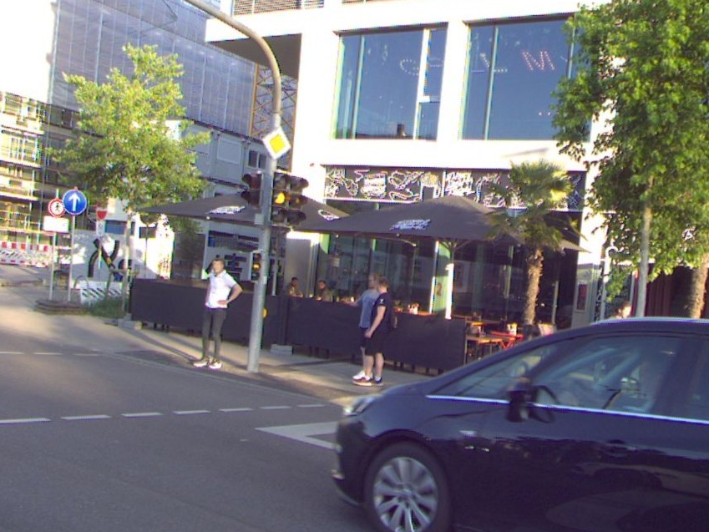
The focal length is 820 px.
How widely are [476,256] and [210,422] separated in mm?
15830

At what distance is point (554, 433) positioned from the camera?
4609 millimetres

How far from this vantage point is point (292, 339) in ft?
54.8

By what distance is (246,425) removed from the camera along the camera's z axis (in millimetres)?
9214

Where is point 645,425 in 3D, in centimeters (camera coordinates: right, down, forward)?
(157, 82, 428)

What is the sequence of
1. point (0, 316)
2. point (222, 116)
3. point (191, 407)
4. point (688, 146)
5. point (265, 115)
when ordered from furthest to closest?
1. point (222, 116)
2. point (265, 115)
3. point (0, 316)
4. point (191, 407)
5. point (688, 146)

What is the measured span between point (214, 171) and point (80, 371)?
119 feet

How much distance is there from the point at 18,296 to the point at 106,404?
17.8m

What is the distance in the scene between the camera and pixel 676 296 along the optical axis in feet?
76.8

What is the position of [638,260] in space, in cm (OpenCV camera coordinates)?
(379, -7, 1069)

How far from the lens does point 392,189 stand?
22702mm

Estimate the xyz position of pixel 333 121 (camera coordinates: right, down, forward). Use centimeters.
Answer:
(-54, -401, 2434)

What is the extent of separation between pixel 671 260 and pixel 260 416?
576 centimetres

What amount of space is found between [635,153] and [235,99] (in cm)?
5905

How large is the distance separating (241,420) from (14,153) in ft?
199

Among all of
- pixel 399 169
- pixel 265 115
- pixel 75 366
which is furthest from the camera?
pixel 265 115

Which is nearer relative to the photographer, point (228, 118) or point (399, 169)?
point (399, 169)

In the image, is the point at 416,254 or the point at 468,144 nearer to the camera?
the point at 468,144

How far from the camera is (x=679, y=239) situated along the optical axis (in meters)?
10.7

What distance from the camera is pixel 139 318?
19288 millimetres

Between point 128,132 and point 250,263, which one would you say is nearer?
point 128,132

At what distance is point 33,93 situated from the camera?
53.5 m

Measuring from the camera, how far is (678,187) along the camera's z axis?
9.66 metres
